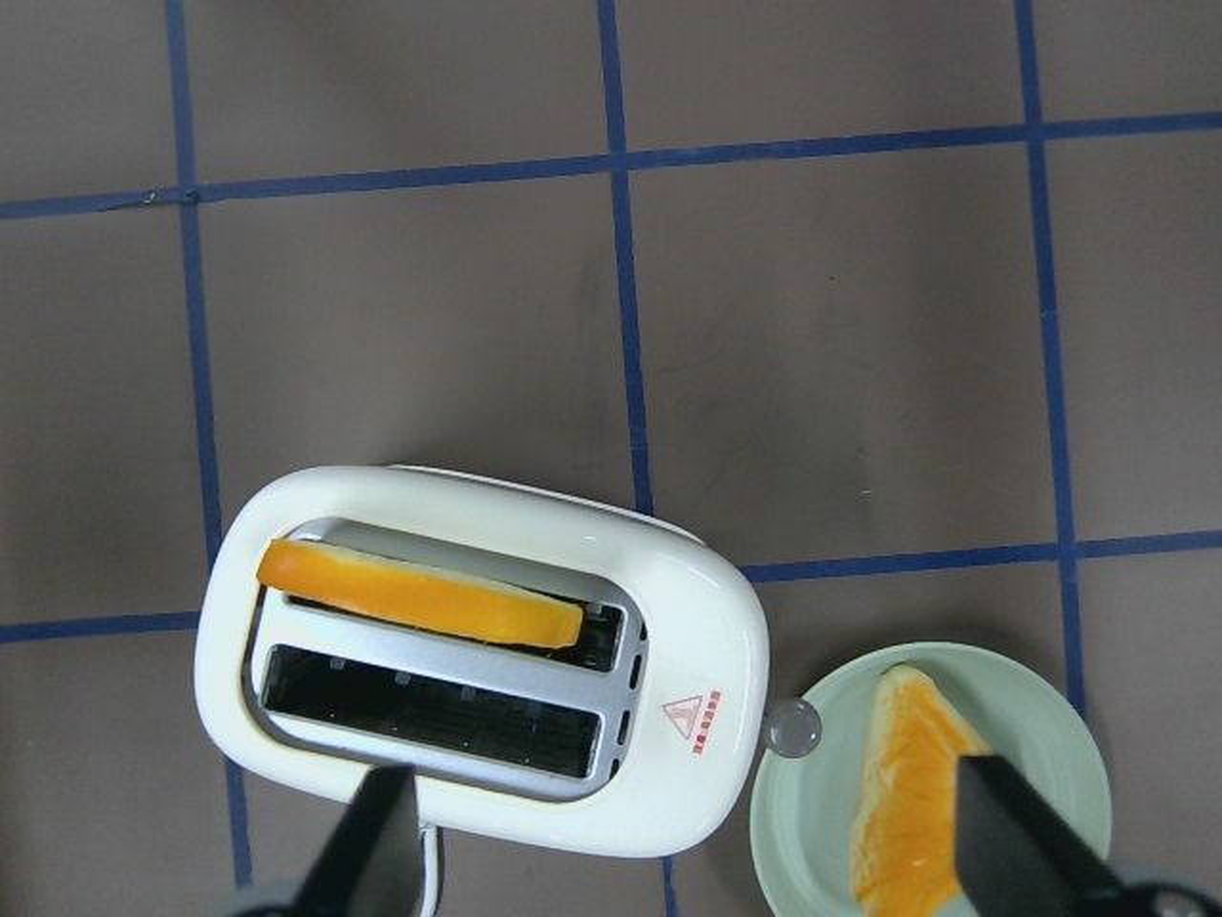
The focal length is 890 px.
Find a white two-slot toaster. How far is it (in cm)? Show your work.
Position in the image: (608, 744)
Edges: (204, 600), (760, 711)
Apparent size = sqrt((760 - 204)**2 + (711 - 600)**2) = 567 px
True size ~ 21.9 cm
Distance = focal length * true size / apparent size = 890 * 21.9 / 567 = 34.4 cm
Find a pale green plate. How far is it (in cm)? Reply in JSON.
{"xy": [804, 801], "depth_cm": 50.5}
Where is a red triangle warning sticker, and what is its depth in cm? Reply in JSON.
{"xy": [684, 711], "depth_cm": 34.0}
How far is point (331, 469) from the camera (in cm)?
35.8
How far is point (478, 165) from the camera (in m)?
0.502
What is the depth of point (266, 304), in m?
0.503
